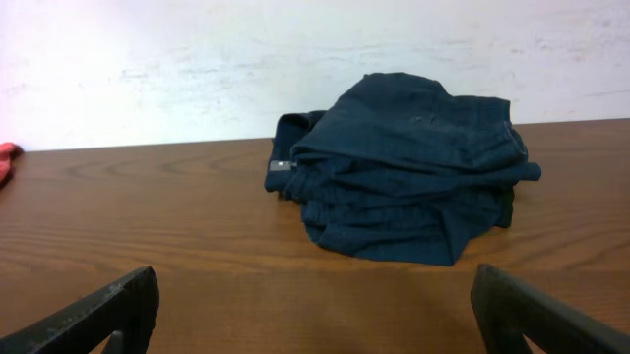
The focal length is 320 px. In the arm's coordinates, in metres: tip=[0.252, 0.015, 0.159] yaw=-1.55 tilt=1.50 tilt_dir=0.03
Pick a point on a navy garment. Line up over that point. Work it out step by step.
Navy garment: at (401, 165)
Going straight down, the gripper lands: below the picture
Error right in the picture: about 0.082 m
Error up in the picture: about 0.238 m
Picture right, in the arm's axes = (cos(yaw), sin(yaw)) = (cos(-1.55), sin(-1.55)) = (0.021, -1.000)
Picture up, in the arm's axes = (-sin(yaw), cos(yaw)) = (1.000, 0.021)
Move = error right * picture right + error up * picture up = 0.082 * (0.021, -1.000) + 0.238 * (1.000, 0.021) = (0.240, -0.077) m
Target = tip + move = (0.252, 0.015) + (0.240, -0.077) = (0.492, -0.062) m
Distance to move = sqrt(0.240^2 + (-0.077)^2) = 0.252 m
Already lined up (within 0.02 m)? 0.252 >= 0.02, so no
